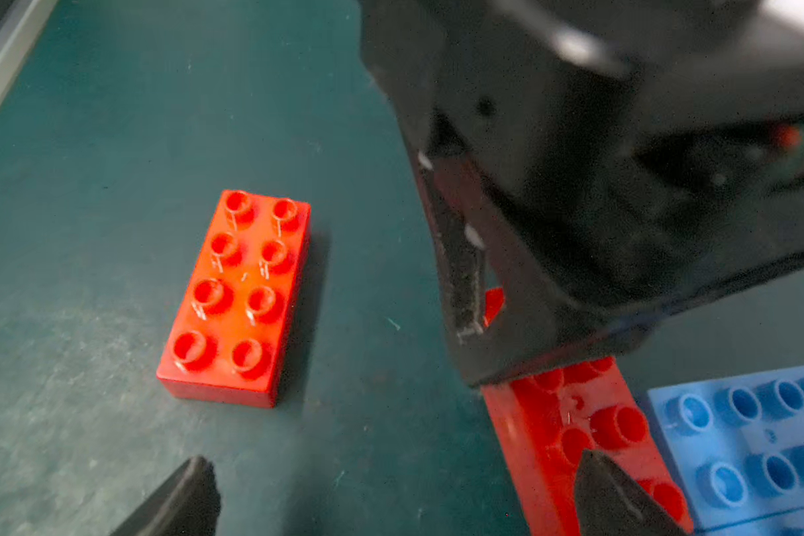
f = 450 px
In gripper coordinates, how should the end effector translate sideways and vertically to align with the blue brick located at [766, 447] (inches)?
right 4.4; down 0.9

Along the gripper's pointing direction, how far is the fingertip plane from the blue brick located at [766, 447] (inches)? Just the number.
1.1

